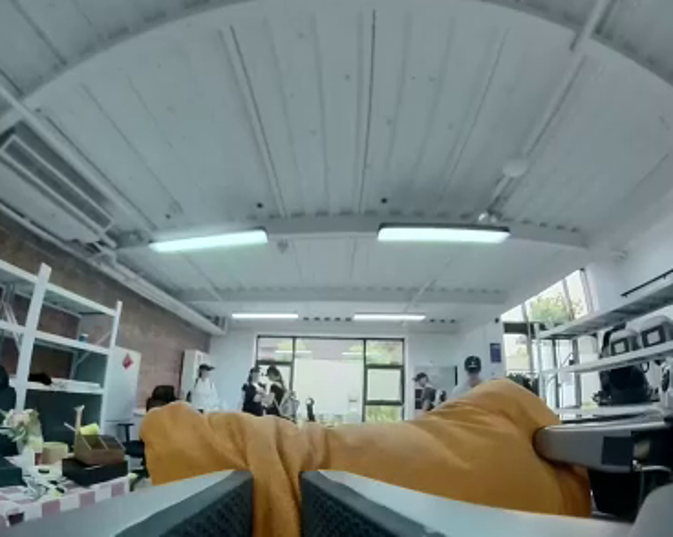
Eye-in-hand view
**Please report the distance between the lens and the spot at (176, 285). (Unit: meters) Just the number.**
4.31

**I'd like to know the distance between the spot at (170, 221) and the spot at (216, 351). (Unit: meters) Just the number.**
2.88

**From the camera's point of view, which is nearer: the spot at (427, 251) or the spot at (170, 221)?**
spot at (170, 221)

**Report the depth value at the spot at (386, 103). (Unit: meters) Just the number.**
1.80

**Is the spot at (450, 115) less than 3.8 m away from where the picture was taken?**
Yes

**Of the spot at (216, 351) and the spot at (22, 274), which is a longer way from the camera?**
spot at (216, 351)

